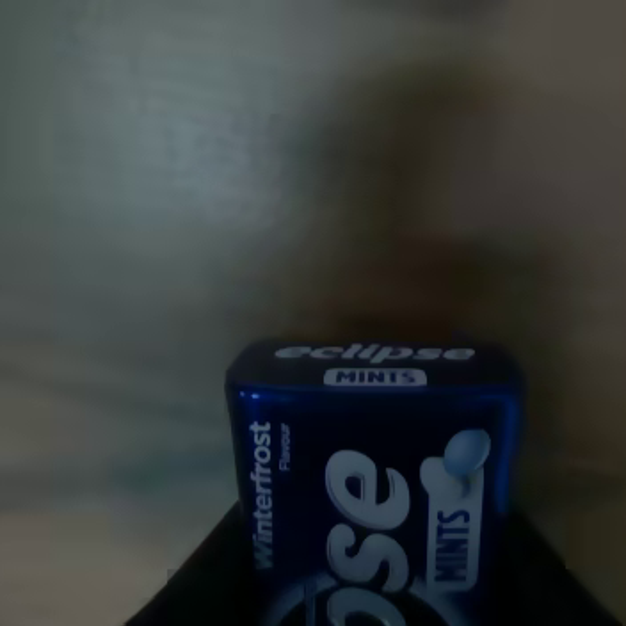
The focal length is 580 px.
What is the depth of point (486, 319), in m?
0.115
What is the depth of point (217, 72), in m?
0.102
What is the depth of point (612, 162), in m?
0.109
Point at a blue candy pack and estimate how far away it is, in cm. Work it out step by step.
Position in the image: (377, 425)
Endpoints: (240, 490), (507, 490)
Size in pixels = 507 − 240 = 267 px
Actual size ≈ 3.2 cm
Distance from the camera = focal length × actual size ÷ size in pixels = 580 × 3.2 ÷ 267 = 7.0 cm
